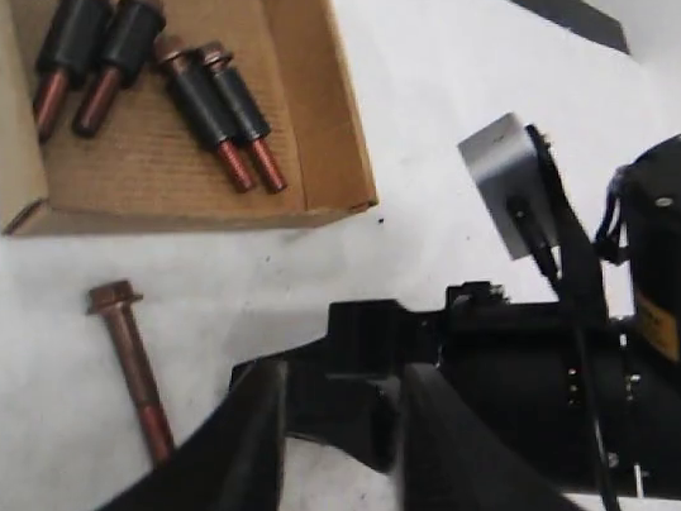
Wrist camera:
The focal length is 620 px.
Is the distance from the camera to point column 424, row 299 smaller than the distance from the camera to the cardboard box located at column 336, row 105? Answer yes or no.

No.

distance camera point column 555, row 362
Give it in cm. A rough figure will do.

19 cm.

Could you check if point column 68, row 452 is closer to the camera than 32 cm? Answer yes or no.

Yes.

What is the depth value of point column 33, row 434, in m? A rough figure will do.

0.21 m.

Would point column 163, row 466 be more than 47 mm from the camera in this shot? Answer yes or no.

Yes.

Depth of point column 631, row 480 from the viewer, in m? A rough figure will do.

0.19 m.

